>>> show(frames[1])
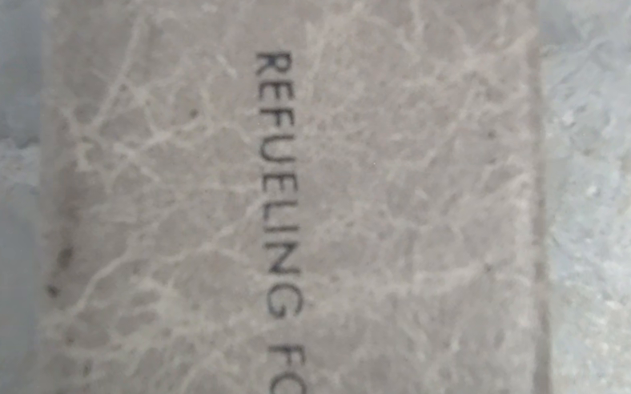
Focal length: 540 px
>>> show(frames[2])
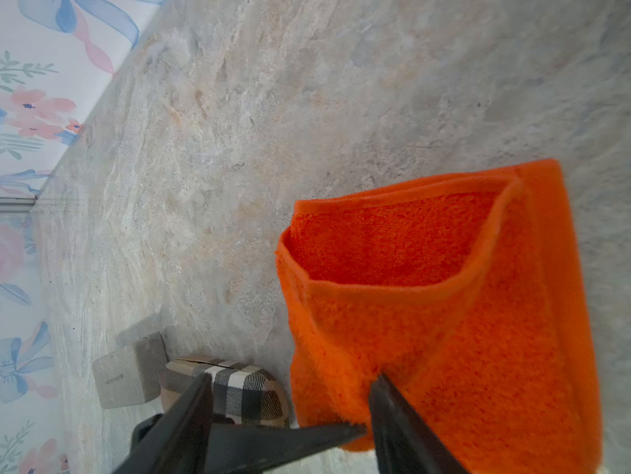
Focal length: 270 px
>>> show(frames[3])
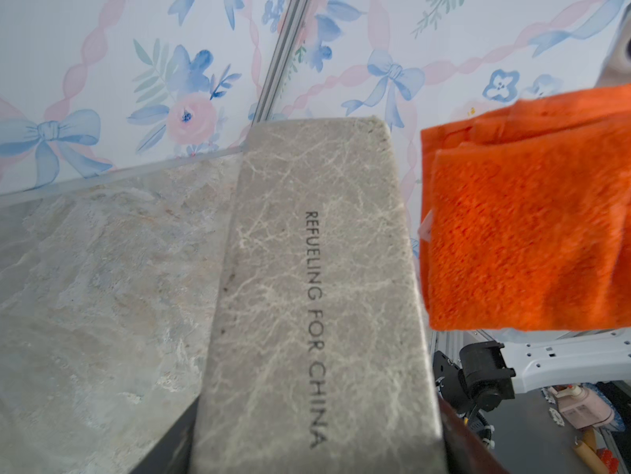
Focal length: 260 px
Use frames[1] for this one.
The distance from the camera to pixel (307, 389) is 72 millimetres.
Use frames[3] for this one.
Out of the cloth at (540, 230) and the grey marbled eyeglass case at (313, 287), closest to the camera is the grey marbled eyeglass case.
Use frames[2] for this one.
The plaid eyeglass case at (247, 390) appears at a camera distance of 197 millimetres.
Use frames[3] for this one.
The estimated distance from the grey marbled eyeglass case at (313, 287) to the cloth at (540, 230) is 135 millimetres.
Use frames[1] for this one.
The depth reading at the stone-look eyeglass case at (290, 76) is 72 millimetres.
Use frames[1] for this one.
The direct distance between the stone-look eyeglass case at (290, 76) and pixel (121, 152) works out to 25 millimetres.
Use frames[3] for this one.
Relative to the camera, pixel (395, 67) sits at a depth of 632 millimetres.
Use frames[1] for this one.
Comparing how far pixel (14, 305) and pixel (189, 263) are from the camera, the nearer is pixel (189, 263).
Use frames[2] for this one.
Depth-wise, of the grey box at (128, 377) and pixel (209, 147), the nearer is pixel (209, 147).
